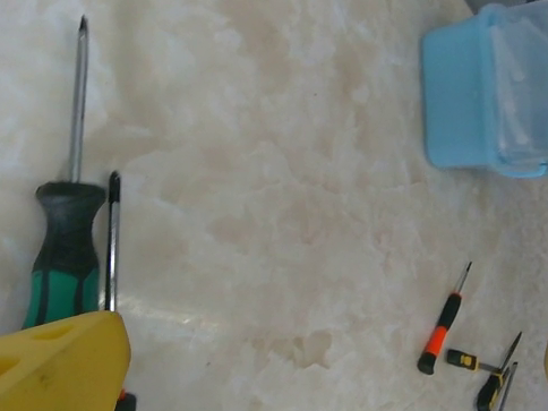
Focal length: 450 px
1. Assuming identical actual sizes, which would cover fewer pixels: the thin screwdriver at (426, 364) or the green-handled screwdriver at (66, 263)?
the thin screwdriver
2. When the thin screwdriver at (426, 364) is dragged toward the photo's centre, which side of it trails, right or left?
right
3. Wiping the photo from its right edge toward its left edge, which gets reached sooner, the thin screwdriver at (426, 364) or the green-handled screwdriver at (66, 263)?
the thin screwdriver
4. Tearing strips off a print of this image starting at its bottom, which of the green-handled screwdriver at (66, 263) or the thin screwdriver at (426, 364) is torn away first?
the thin screwdriver
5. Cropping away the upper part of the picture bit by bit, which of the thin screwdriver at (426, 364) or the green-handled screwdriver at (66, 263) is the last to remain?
the thin screwdriver
